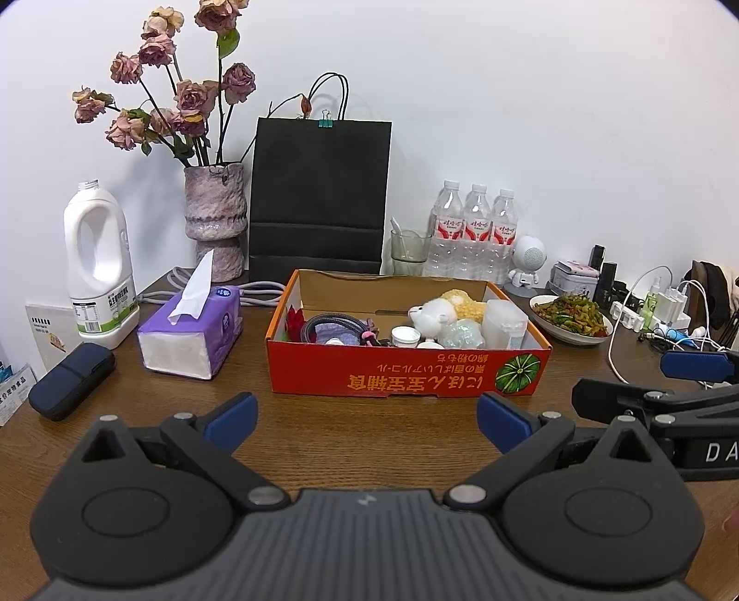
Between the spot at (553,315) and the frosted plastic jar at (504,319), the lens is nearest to the frosted plastic jar at (504,319).
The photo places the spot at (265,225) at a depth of 61.2 cm.
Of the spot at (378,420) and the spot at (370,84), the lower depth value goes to the spot at (378,420).
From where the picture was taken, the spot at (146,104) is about 57.0 cm away.
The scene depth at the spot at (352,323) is 45.4 cm.
